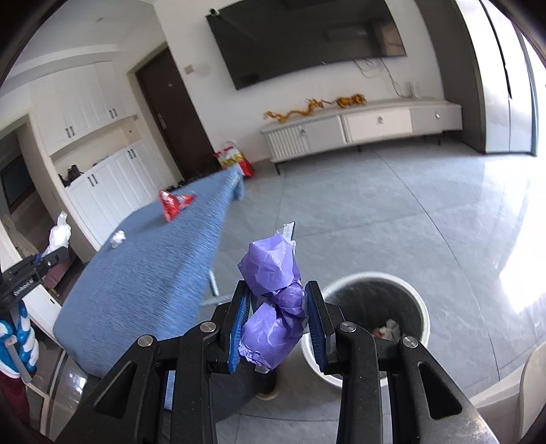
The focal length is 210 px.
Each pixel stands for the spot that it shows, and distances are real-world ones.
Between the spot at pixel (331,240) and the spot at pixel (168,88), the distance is 2.8 m.
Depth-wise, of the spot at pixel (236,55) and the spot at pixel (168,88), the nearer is the spot at pixel (236,55).
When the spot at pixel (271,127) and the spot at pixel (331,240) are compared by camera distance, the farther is the spot at pixel (271,127).
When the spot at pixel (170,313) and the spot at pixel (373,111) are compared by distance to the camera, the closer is the spot at pixel (170,313).
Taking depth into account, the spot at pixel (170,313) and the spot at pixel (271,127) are 1.6 m apart.
